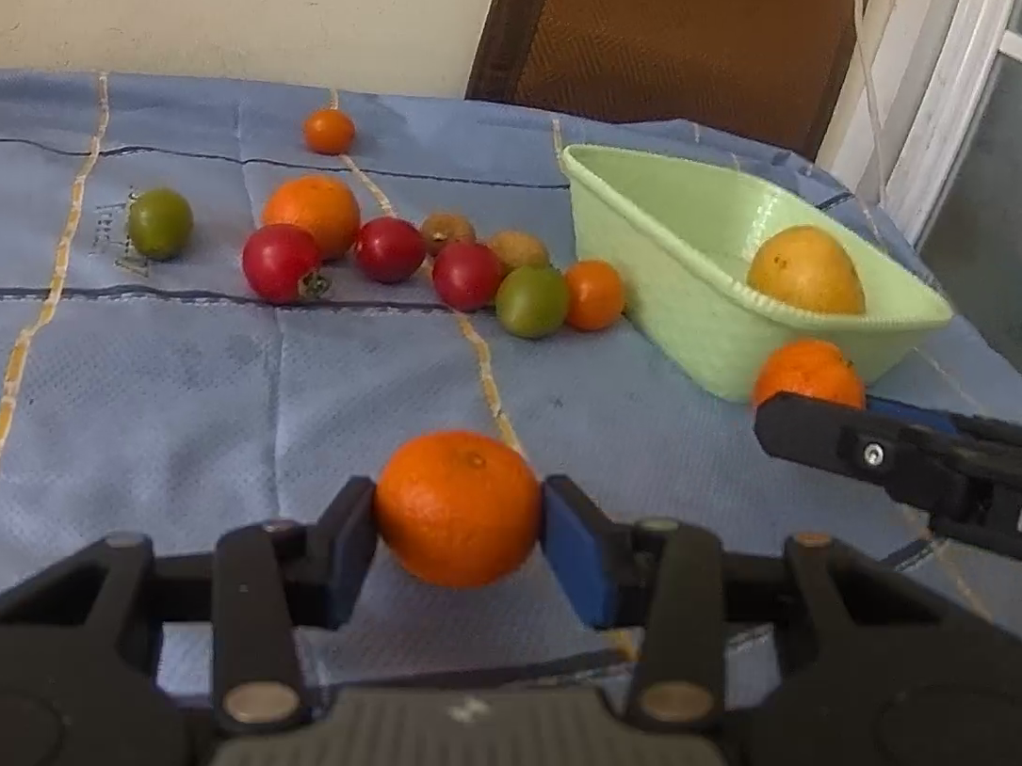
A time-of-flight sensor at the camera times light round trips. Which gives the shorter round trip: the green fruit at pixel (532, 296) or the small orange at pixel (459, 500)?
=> the small orange
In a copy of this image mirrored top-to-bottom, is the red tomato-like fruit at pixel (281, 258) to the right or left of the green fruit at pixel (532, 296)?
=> left
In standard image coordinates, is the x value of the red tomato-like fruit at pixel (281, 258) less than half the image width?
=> yes
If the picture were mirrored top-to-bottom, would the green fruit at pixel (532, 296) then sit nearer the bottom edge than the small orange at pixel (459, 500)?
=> yes
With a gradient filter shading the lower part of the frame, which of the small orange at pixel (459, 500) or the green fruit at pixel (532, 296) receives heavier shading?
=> the small orange
